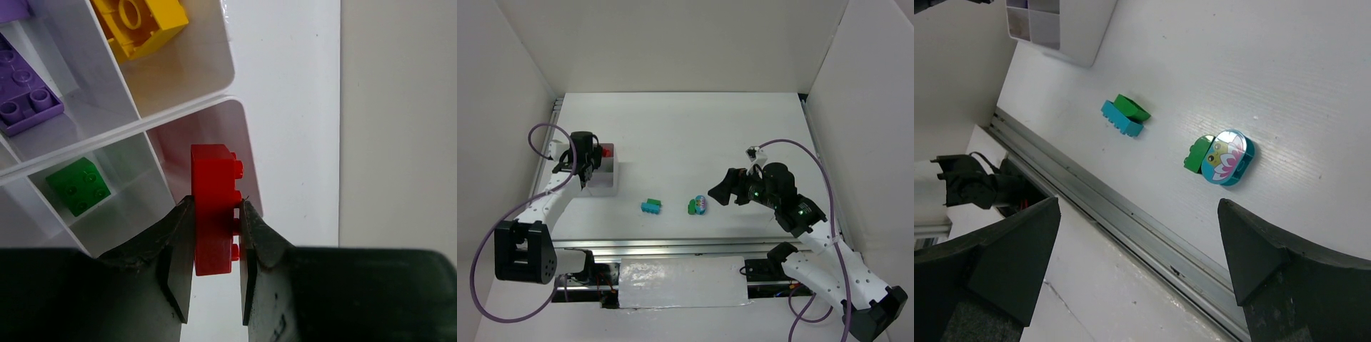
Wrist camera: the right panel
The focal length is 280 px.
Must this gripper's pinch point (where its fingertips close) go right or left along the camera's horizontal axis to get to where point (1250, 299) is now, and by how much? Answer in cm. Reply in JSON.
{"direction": "right", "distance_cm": 4.3}

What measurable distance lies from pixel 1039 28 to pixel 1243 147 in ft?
1.335

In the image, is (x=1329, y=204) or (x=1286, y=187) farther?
(x=1286, y=187)

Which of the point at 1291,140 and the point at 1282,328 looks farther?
the point at 1291,140

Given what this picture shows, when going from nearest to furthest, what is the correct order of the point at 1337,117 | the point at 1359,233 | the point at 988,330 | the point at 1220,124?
the point at 988,330 < the point at 1359,233 < the point at 1337,117 < the point at 1220,124

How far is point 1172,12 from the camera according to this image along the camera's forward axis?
407 mm

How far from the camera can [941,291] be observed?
0.218 feet

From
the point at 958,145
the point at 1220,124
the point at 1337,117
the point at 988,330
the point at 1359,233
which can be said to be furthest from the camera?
the point at 958,145

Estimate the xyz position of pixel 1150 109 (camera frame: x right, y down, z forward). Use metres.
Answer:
(0.003, -0.087, 0.409)

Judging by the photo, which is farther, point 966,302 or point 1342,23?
point 1342,23

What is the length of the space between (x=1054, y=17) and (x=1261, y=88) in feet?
1.085

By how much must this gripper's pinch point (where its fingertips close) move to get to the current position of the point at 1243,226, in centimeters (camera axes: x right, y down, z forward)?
(4.2, 0.3, -4.2)

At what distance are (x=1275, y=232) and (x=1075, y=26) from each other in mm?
449

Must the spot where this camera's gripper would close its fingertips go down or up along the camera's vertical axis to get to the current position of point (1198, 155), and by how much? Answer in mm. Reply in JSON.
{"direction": "up", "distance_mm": 35}

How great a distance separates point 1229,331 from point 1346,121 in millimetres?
256

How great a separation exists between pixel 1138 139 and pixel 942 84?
53.7cm

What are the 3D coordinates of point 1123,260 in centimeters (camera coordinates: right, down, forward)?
(-3.7, 13.1, 40.0)

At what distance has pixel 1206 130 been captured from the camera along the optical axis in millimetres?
353

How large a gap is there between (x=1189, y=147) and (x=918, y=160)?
68.3 centimetres

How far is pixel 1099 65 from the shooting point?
1.592ft

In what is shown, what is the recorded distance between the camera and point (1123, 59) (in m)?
0.453

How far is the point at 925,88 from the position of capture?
2.043 feet

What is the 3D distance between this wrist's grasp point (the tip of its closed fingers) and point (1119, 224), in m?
0.290

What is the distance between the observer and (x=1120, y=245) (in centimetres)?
41.6

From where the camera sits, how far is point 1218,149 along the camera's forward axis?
1.011 ft

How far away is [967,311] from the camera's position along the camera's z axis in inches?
2.99

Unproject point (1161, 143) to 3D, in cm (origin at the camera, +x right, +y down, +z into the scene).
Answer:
(1.9, -3.5, 39.0)
